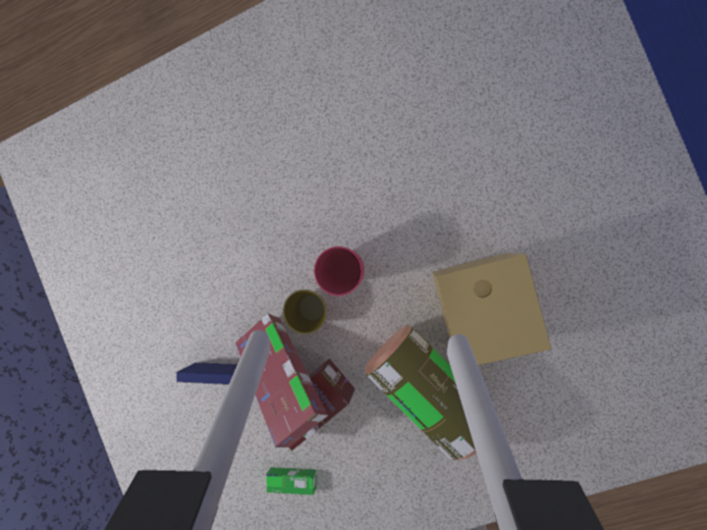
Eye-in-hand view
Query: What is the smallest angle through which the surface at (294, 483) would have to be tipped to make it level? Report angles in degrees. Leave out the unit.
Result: 0
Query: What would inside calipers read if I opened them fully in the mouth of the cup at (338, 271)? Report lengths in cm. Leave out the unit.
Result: 4
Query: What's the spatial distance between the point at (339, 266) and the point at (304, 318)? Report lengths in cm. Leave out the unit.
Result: 7
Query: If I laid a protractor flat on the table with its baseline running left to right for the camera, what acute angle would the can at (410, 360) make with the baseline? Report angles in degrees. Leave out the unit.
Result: 44
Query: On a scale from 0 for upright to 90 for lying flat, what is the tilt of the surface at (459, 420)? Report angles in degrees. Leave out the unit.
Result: 78
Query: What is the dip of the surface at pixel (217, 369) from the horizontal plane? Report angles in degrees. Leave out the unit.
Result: 89
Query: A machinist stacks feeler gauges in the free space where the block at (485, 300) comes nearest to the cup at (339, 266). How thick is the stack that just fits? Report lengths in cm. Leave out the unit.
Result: 7
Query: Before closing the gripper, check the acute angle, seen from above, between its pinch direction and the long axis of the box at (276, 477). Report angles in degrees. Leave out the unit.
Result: 3
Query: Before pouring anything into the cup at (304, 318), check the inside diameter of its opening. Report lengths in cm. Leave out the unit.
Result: 4
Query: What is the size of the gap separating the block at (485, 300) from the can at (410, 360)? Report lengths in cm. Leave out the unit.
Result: 1
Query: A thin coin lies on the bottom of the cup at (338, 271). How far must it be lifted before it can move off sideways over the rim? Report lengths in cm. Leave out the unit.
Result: 6
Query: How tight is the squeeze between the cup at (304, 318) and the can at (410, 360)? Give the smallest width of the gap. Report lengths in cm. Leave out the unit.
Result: 6
